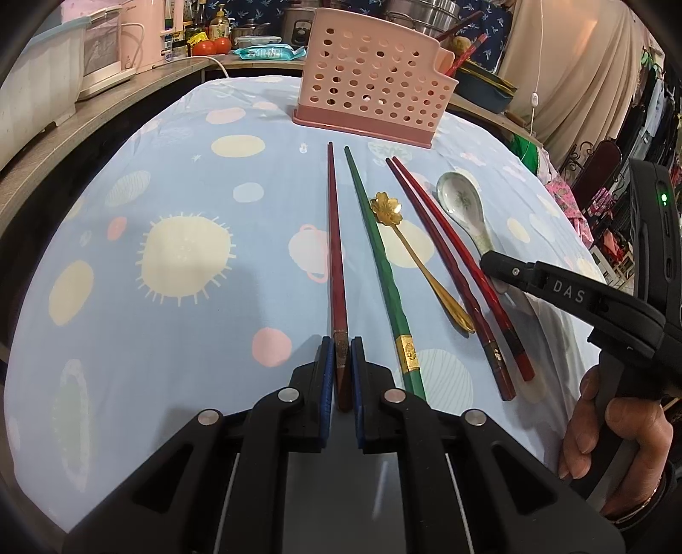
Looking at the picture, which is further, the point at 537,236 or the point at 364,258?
the point at 537,236

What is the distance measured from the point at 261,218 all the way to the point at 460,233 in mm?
158

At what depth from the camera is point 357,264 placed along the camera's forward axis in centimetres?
15.9

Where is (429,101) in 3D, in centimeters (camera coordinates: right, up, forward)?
(10.7, 21.5, 25.7)

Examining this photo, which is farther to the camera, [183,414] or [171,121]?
[171,121]

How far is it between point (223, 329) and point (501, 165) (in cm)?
46.0

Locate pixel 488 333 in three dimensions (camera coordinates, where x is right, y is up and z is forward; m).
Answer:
(0.091, -0.036, 0.143)

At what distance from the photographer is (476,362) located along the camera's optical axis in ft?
0.44

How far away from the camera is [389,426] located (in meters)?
0.07

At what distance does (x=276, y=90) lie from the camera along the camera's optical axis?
0.34 meters

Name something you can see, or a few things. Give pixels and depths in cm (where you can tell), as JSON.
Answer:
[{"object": "green chopstick", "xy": [381, 261], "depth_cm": 16.2}, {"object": "gold flower spoon", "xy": [408, 252], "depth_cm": 17.6}, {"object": "dark red chopstick", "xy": [334, 238], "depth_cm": 16.7}, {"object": "wooden shelf", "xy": [85, 123]}, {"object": "white ceramic spoon", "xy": [463, 209], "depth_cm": 21.4}, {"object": "pink perforated utensil holder", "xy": [375, 81], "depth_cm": 22.9}]

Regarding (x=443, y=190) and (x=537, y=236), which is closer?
(x=443, y=190)

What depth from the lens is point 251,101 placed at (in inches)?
11.59

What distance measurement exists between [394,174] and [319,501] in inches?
10.00

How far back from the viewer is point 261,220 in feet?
0.54

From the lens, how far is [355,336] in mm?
131

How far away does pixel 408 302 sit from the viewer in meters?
0.15

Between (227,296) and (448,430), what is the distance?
11.8 cm
